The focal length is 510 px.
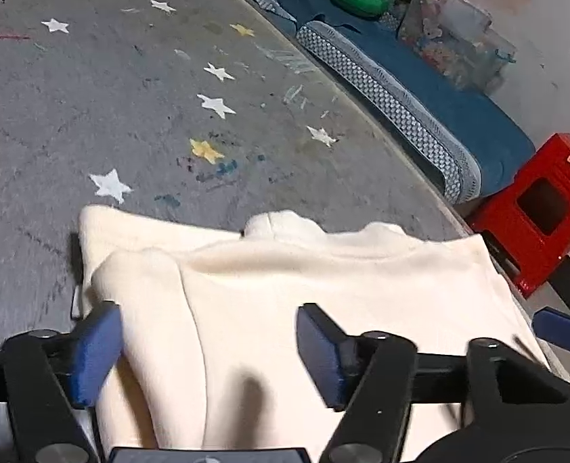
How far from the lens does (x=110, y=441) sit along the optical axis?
0.512ft

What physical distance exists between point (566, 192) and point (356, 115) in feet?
4.577

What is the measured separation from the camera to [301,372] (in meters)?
0.199

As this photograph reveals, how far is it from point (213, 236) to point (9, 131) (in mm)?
129

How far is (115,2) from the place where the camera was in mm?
412

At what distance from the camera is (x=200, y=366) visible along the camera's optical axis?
174 millimetres

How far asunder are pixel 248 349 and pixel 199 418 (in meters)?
0.041

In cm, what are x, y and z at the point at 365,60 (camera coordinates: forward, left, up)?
(155.7, -27.5, 54.8)

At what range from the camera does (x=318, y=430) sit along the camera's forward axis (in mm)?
182

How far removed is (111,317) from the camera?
0.118 m

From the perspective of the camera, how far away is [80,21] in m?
0.362

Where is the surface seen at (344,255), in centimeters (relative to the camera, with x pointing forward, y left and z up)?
(26.2, -3.1, -1.3)

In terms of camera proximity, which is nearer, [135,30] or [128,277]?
[128,277]

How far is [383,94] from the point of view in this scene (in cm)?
148.5

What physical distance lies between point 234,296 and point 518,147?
1756 millimetres

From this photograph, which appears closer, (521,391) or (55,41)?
(521,391)

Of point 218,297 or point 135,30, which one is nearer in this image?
point 218,297
